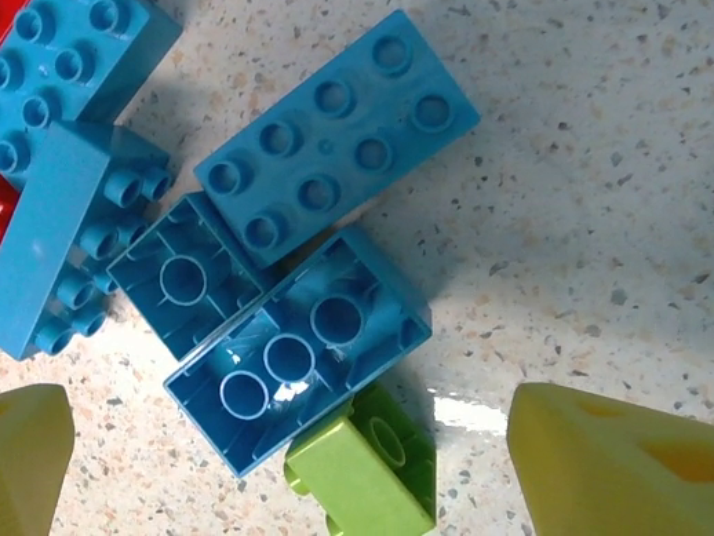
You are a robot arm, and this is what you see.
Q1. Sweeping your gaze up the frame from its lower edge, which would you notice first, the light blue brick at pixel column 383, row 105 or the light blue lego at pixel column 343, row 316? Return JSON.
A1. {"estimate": "the light blue lego"}

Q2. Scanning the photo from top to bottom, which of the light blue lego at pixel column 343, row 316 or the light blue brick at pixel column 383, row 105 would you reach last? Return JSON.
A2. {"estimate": "the light blue lego"}

